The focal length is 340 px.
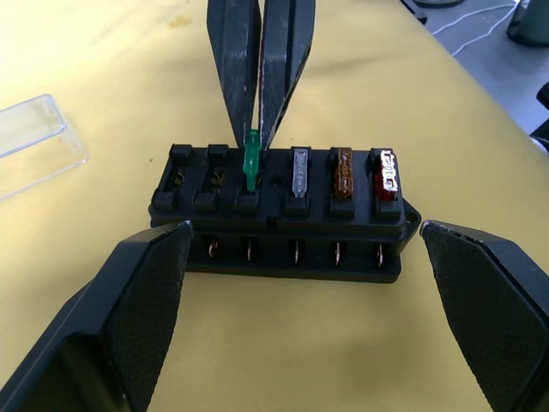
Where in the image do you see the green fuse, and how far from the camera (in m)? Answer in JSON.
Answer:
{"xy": [250, 161], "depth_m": 0.122}

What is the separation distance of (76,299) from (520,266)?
0.087m

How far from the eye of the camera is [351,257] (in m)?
0.129

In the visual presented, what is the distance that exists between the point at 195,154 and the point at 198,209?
3.0 centimetres

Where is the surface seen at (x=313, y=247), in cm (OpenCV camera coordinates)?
(1.5, 1.5, 12.7)

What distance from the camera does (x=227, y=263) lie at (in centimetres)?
13.3

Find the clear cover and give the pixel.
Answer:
[35,137]

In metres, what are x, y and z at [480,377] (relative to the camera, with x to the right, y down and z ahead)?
(0.045, 0.037, 0.073)

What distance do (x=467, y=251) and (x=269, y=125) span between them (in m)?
0.073

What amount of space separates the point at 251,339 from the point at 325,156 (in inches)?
2.89

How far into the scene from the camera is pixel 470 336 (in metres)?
0.077

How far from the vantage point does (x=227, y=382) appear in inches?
4.33

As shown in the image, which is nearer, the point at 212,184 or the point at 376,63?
the point at 212,184

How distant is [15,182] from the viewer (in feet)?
0.573

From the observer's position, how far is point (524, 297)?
6.1 cm

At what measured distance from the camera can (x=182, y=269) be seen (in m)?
0.094

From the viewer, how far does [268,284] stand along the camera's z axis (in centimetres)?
13.4

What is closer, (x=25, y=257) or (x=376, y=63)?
(x=25, y=257)

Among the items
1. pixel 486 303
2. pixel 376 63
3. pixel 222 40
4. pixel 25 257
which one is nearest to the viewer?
pixel 486 303
